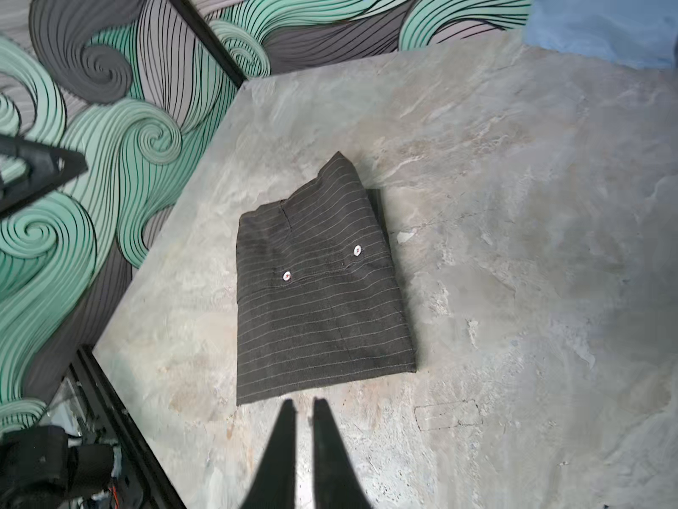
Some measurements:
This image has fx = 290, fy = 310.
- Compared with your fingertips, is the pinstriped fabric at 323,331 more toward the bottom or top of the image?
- Top.
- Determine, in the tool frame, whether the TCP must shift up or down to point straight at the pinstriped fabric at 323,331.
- Down.
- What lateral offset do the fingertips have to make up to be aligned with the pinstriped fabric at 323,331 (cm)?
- Right 3.1 cm.
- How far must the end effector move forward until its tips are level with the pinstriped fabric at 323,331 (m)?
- 0.204 m.
